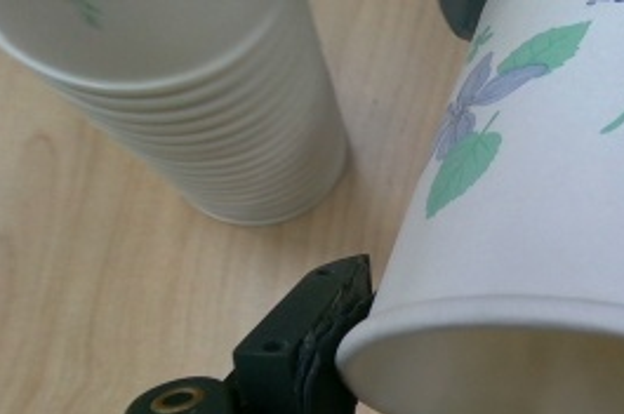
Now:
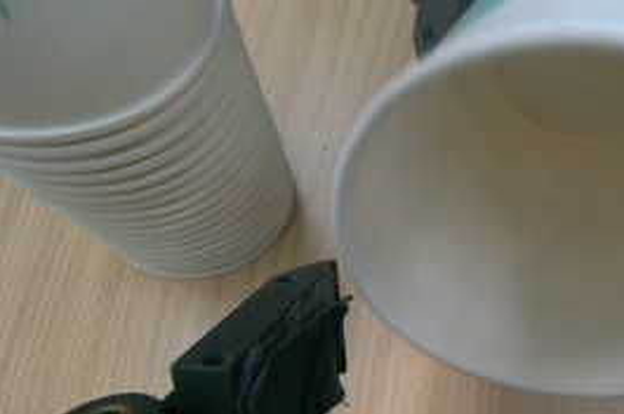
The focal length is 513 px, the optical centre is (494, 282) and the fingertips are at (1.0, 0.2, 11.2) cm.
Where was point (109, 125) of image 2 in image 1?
[175, 85]
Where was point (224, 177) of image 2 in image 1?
[286, 130]
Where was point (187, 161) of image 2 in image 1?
[247, 118]
